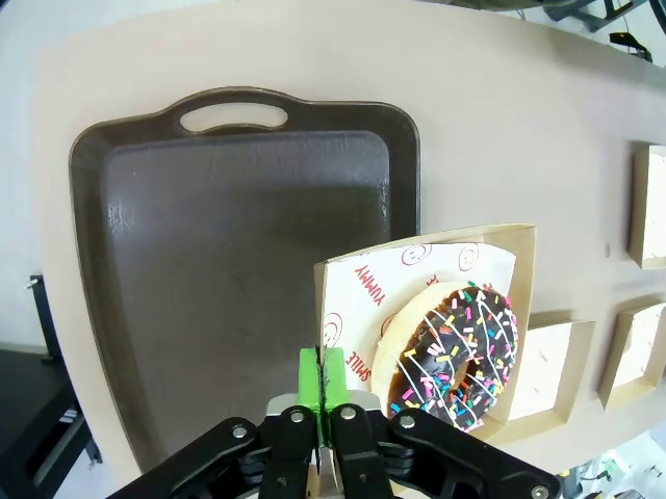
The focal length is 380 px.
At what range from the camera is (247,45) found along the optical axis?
0.28m

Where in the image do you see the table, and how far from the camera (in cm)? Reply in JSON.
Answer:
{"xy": [520, 104], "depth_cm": 30.8}

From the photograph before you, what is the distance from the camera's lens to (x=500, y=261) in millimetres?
180

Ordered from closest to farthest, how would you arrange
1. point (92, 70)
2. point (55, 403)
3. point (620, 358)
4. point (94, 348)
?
point (92, 70) < point (94, 348) < point (620, 358) < point (55, 403)

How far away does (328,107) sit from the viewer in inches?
10.68

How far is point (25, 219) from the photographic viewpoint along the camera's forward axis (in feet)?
3.43

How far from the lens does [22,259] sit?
107.3 centimetres

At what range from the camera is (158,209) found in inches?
11.59

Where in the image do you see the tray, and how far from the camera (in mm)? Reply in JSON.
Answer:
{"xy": [239, 261], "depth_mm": 311}

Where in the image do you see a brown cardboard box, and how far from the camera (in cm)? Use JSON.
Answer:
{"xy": [524, 261], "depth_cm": 18.4}

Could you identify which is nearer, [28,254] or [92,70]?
[92,70]

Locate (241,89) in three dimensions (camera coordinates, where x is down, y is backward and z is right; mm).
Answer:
(-118, -248, -65)

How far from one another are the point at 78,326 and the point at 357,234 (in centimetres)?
28.9

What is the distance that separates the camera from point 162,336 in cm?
32.0

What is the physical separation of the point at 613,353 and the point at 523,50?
1.247ft

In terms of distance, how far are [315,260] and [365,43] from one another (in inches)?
7.56

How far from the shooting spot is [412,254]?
16.0cm

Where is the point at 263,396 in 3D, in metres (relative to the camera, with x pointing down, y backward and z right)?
(0.137, -0.342, -0.066)

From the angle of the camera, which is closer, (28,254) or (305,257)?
(305,257)

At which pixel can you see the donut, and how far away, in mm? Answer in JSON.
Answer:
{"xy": [457, 358], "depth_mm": 170}

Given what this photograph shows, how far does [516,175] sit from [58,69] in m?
0.45
